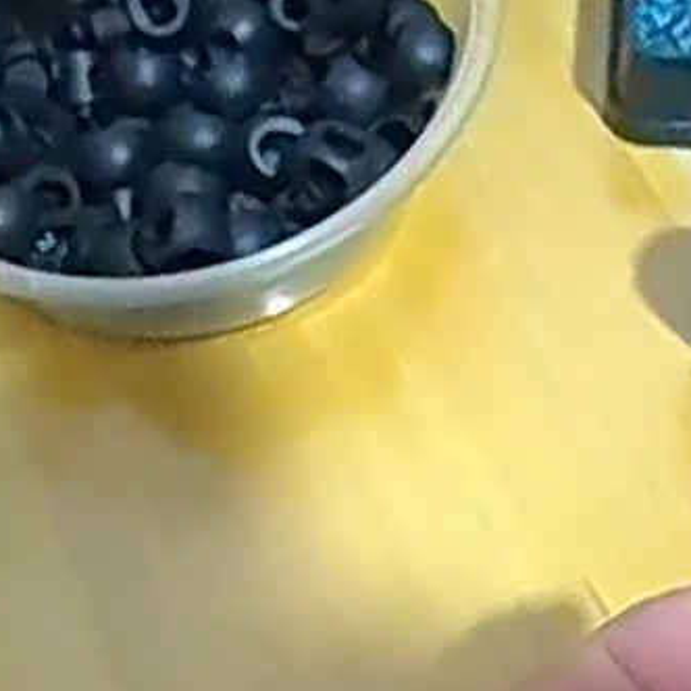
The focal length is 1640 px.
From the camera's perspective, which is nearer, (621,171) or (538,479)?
(538,479)

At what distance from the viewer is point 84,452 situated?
13.93 inches

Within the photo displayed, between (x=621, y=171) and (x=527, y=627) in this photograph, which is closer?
(x=527, y=627)

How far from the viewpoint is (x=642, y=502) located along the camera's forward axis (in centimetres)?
34.1

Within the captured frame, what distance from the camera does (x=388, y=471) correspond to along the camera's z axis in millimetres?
353

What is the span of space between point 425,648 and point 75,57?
15.1cm

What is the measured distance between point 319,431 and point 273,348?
0.83 inches

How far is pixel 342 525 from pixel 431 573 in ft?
0.07

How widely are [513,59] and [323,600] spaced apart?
0.14 meters

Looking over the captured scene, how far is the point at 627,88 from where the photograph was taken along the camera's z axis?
37.5 cm

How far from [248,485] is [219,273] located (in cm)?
5.3

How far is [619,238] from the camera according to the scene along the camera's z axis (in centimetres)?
37.3

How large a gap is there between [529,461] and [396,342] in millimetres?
41

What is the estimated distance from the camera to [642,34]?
38.9 cm

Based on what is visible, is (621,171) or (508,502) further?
(621,171)

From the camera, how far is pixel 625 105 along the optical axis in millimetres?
376

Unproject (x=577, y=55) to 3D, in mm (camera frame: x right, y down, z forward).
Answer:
(56, -70, 394)

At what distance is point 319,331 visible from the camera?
1.193ft

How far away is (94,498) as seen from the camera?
1.148 ft

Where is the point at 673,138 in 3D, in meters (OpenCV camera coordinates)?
(0.076, -0.048, 0.375)

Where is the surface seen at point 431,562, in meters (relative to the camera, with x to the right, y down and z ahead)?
(0.018, 0.045, 0.342)
